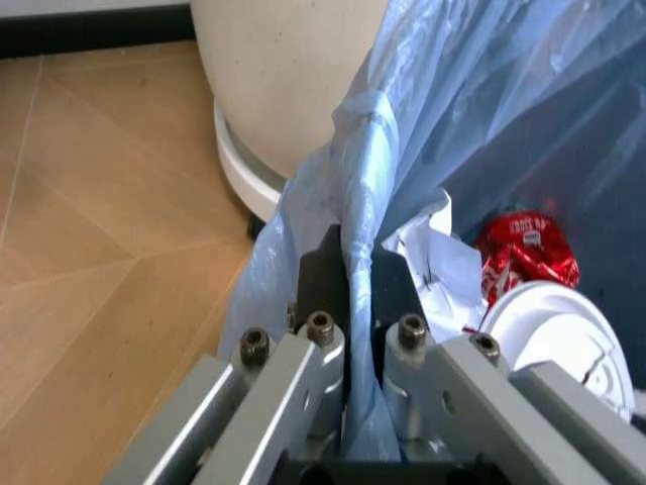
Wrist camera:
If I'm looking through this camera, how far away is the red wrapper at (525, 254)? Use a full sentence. The range from the camera to the red wrapper at (525, 254) is 8.7 in.
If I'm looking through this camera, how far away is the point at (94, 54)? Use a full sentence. The range from the camera to the point at (94, 54) is 28.7 in.
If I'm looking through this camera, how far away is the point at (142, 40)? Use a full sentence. The range from the camera to the point at (142, 40) is 29.7 in.
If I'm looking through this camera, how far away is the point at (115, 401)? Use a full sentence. The range from the camera to the point at (115, 401) is 17.3 in.
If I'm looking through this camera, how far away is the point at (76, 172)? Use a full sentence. The range from the camera to the point at (76, 172) is 23.2 in.
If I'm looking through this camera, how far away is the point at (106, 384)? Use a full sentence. The range from the camera to the point at (106, 384) is 17.6 in.
